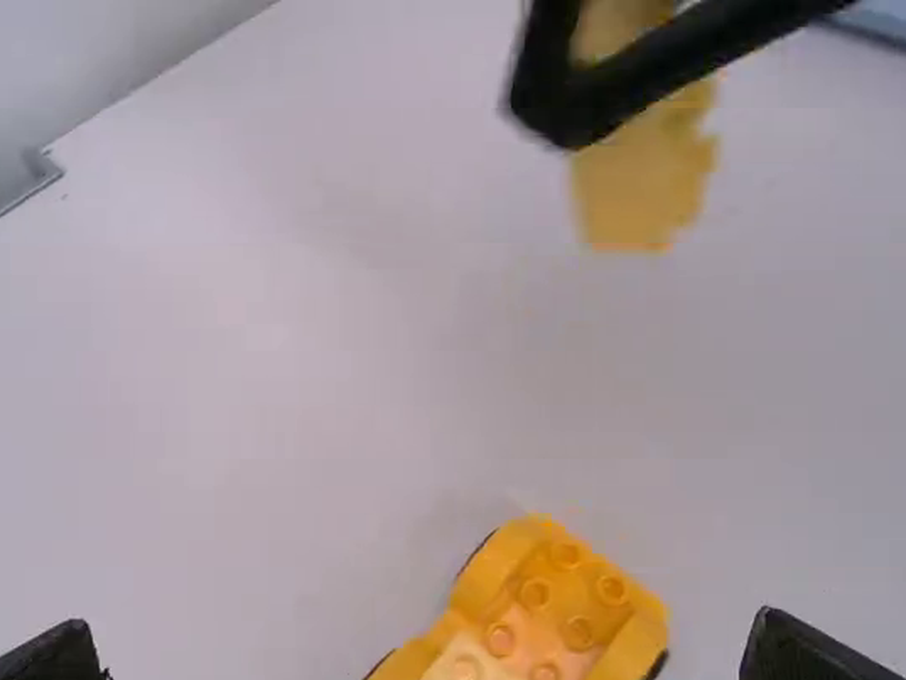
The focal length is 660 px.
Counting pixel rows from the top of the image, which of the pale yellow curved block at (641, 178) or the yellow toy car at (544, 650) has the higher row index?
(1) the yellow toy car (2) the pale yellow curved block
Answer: (1) the yellow toy car
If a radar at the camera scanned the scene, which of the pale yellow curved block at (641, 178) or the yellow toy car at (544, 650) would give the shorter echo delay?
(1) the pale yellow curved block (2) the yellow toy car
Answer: (1) the pale yellow curved block
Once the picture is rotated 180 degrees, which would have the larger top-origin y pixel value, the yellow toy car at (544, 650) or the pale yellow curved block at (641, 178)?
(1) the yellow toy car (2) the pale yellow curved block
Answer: (2) the pale yellow curved block
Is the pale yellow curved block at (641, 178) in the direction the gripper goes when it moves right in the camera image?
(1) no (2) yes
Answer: (2) yes
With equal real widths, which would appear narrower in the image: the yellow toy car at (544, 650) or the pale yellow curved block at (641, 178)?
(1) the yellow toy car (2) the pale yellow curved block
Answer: (1) the yellow toy car
